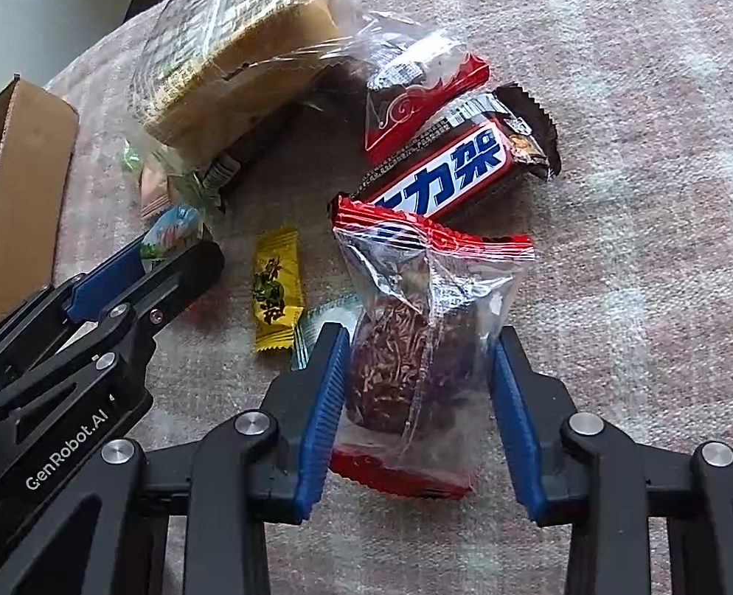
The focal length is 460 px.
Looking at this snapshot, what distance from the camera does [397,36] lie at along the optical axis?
5.17 inches

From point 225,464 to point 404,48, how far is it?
128 mm

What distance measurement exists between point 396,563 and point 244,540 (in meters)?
0.104

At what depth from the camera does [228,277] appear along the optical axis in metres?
0.187

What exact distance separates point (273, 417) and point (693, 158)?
14.1 cm

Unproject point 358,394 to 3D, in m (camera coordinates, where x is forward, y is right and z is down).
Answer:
(0.115, -0.002, 0.025)

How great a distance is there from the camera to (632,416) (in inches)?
4.51

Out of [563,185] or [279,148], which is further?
[279,148]

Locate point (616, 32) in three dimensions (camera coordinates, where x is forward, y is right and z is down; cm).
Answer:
(12.7, 9.1, -9.4)

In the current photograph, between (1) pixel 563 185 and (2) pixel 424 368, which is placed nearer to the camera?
(2) pixel 424 368

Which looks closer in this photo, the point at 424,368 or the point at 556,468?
the point at 556,468

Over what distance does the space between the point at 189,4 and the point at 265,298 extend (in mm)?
128

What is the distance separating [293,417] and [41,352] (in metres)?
0.142

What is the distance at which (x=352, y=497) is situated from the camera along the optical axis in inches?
5.91

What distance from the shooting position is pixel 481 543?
129 mm

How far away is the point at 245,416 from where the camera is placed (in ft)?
0.279

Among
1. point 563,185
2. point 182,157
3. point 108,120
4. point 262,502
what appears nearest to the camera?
point 262,502

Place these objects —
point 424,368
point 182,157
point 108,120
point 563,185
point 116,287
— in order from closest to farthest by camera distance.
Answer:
point 424,368 → point 563,185 → point 182,157 → point 116,287 → point 108,120

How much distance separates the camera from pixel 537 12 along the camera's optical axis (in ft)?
0.460

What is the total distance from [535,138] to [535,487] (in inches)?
4.02

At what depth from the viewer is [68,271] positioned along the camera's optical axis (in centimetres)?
25.2

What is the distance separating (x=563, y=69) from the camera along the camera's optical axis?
5.30 inches

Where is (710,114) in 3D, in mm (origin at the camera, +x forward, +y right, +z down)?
(110, 114, -57)
